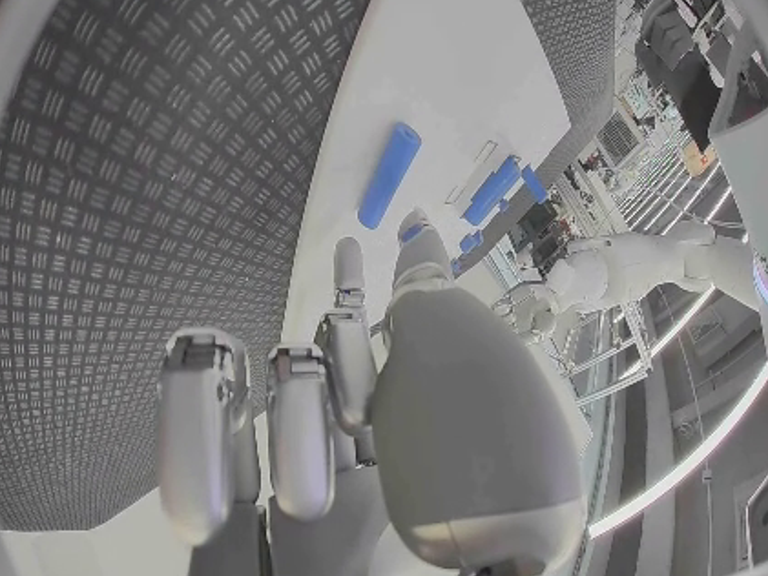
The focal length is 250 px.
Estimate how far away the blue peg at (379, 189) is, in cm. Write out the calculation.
Physical size ≈ 4.8 cm
Edges: (362, 223), (410, 128)
Apparent size = √((410 − 362)² + (223 − 128)²) = 106 px
Distance = focal length × physical size ÷ apparent size = 250 × 4.8 ÷ 106 = 11.3 cm
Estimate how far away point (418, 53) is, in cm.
7.7
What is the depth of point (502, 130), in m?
0.168
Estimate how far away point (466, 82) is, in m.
0.104
